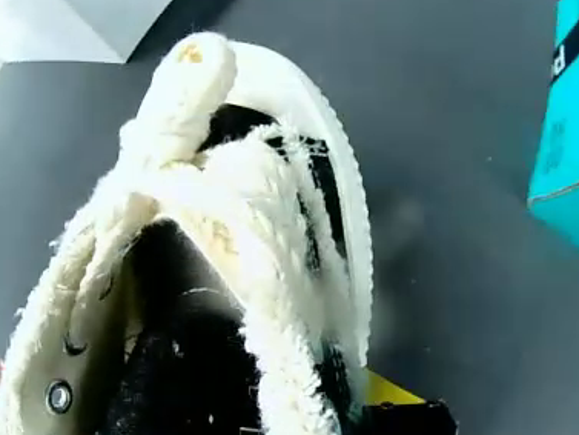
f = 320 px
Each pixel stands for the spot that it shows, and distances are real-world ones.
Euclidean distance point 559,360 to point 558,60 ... 26.7 cm
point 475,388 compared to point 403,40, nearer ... point 475,388
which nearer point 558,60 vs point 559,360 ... point 559,360
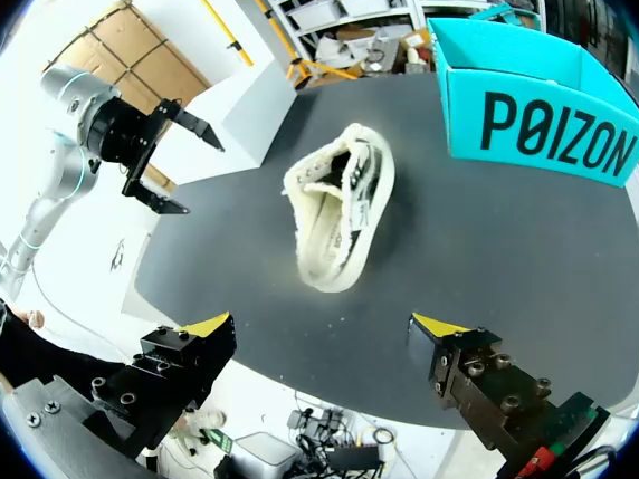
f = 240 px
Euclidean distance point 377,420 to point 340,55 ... 285.5 cm
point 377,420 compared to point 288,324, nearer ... point 288,324
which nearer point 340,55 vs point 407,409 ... point 407,409
